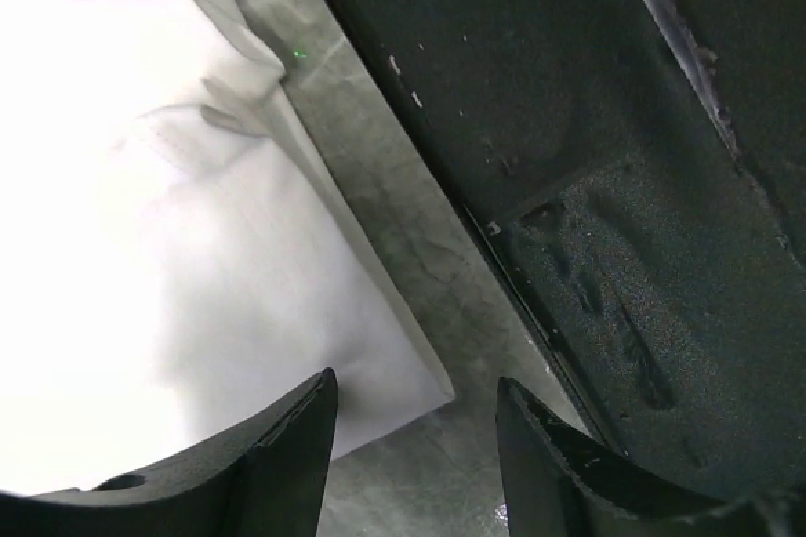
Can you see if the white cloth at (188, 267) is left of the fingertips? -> yes
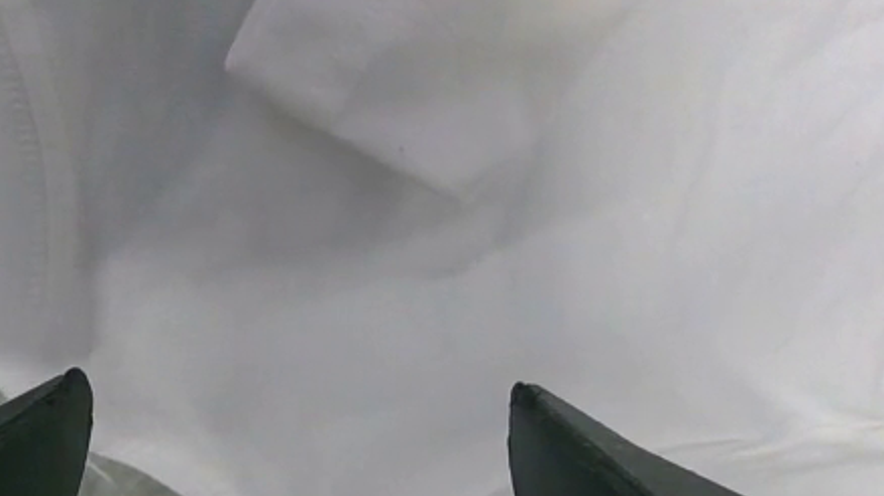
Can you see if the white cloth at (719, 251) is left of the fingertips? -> no
